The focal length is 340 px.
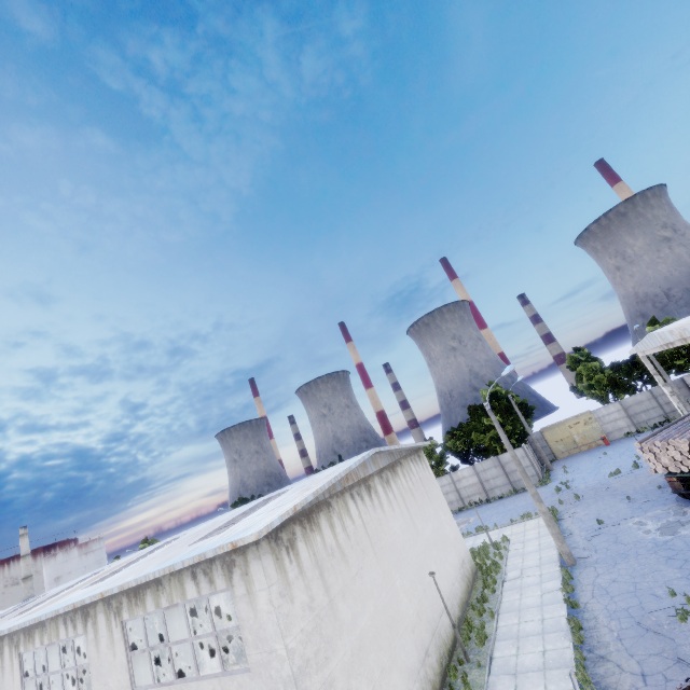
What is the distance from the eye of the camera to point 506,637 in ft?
47.3

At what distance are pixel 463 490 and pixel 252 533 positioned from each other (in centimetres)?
3421

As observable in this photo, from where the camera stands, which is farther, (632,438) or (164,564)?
(632,438)

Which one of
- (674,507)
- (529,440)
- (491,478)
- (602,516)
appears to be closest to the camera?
(674,507)

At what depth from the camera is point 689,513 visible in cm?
1778

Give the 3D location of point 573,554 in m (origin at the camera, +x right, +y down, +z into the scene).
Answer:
(12.32, 11.33, 18.64)

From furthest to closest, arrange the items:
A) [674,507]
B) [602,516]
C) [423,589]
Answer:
[602,516]
[674,507]
[423,589]

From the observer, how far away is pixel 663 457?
1891cm

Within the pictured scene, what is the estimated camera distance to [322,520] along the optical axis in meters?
12.2

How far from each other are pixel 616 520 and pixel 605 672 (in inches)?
480

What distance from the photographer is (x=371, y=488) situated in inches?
625

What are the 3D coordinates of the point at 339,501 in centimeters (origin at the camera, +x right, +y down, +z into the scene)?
(-23, 612, 1345)

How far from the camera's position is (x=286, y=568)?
995 cm

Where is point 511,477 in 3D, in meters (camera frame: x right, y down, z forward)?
(17.22, 13.65, 35.66)

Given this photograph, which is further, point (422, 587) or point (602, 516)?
point (602, 516)

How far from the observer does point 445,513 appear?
21.7 metres

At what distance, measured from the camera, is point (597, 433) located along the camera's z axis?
39.5m

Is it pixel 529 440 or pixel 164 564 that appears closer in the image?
pixel 164 564

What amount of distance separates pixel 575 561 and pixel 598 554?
4.07ft

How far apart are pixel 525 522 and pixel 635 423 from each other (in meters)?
22.4

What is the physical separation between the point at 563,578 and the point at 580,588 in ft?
4.22

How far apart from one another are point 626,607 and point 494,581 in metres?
6.91

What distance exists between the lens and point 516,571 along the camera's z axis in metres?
19.2
